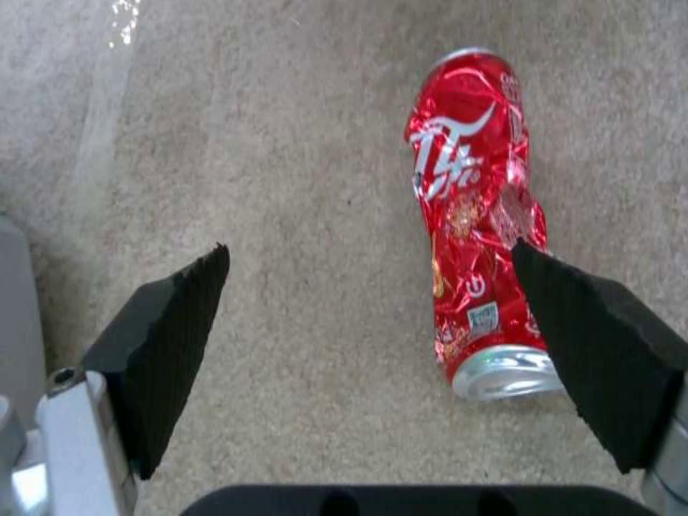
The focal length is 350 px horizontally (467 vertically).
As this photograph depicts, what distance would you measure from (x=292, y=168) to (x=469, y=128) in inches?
4.93

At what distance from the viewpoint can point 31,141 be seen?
1.088ft

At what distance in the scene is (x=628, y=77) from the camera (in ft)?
0.677

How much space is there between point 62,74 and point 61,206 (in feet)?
0.386

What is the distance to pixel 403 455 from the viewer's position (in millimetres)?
189

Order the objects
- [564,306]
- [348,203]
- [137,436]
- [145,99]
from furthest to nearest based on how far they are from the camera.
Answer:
[145,99], [348,203], [564,306], [137,436]

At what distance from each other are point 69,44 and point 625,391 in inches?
18.84

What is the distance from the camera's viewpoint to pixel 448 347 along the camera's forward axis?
6.60 inches

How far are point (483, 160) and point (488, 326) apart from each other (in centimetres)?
6.1

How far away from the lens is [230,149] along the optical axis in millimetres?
270

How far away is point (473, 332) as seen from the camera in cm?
16.0

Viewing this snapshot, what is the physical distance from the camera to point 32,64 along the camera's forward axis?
14.19 inches

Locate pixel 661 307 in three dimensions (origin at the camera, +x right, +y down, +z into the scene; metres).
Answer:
(0.160, 0.018, 0.175)

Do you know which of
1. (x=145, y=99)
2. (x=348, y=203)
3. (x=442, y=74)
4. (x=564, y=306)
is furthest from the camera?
(x=145, y=99)

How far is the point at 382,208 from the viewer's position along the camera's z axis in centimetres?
22.6

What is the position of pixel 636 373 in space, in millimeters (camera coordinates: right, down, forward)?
(64, 19, 76)

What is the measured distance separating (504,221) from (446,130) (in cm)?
4.7

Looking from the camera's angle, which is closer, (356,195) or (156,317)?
(156,317)

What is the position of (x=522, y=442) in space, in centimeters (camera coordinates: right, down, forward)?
(9.0, 7.0, 17.6)

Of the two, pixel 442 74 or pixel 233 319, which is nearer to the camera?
pixel 442 74

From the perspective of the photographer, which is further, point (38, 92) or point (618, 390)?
point (38, 92)

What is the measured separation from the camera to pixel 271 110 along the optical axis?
0.881 ft

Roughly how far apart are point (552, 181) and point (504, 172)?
57 mm
